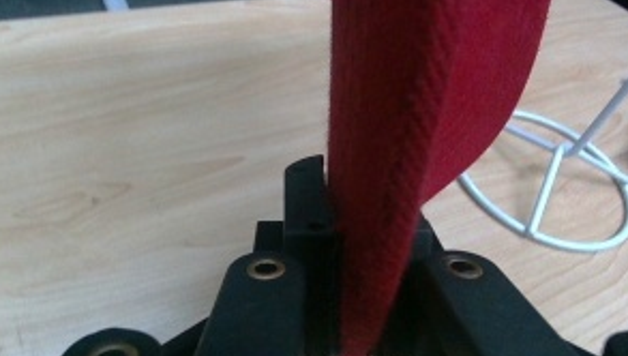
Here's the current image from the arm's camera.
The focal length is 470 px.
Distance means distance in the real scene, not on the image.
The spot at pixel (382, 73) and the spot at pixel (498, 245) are 10 inches apart.
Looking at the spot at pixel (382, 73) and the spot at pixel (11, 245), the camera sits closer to the spot at pixel (382, 73).
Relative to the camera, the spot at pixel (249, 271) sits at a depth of 3 inches.
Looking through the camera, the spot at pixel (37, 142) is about 11 inches away.
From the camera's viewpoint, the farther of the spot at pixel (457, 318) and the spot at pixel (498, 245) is the spot at pixel (498, 245).
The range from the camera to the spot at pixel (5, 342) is 8 inches.
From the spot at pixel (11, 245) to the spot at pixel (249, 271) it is 8 inches.
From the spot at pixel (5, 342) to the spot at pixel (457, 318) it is 8 inches.
